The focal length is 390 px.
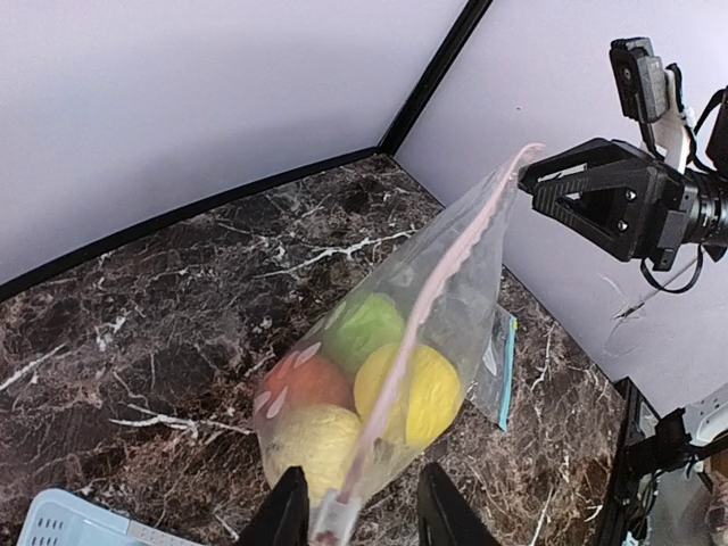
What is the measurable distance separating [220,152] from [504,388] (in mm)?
493

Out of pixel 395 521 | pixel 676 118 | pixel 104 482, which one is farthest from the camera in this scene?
pixel 395 521

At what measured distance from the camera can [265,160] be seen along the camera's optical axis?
0.545 metres

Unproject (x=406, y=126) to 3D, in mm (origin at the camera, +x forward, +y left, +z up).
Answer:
(774, -109, 310)

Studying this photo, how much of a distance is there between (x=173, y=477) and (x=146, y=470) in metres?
0.025

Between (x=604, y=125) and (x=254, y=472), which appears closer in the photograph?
(x=254, y=472)

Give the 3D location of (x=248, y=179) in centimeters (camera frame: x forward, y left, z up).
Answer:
(54.5, 15.4, 13.9)

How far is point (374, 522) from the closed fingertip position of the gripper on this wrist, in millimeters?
298

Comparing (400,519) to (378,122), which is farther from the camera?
(378,122)

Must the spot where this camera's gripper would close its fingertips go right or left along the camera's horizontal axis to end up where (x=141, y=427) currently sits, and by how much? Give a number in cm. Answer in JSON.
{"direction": "left", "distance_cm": 19.0}

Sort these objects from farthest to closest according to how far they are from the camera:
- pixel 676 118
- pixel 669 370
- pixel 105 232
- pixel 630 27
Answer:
pixel 669 370 → pixel 630 27 → pixel 105 232 → pixel 676 118

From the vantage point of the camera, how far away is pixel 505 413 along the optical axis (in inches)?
18.76

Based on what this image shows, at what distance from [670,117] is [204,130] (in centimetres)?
44.5

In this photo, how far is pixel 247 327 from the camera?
15.82 inches

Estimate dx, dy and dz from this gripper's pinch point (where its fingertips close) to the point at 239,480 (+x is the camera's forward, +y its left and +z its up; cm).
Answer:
(21.0, 10.4, -12.7)

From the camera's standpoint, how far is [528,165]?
240 millimetres

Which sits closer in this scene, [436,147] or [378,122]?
[378,122]

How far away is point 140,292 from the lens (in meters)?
0.367

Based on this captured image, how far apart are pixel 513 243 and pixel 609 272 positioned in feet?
0.670

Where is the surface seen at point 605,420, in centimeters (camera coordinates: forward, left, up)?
(56.1, -44.5, -25.8)

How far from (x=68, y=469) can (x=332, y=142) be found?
603 mm

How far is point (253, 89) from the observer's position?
1.370 ft

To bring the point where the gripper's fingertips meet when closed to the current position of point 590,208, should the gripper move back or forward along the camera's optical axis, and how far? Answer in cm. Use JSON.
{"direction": "forward", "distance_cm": 14.0}

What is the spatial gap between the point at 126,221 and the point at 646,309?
2.862ft

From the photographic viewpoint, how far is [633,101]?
0.617 ft

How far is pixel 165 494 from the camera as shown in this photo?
0.874ft

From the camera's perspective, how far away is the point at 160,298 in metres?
0.375
